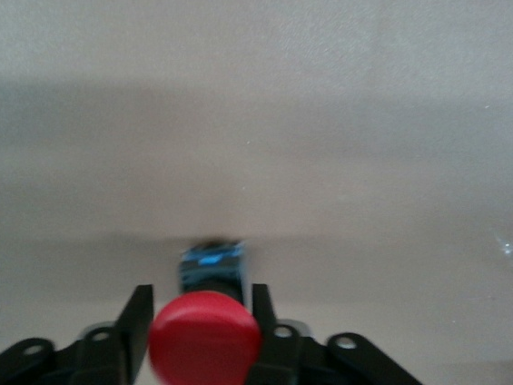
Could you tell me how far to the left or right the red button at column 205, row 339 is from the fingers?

0.3 cm to the right.

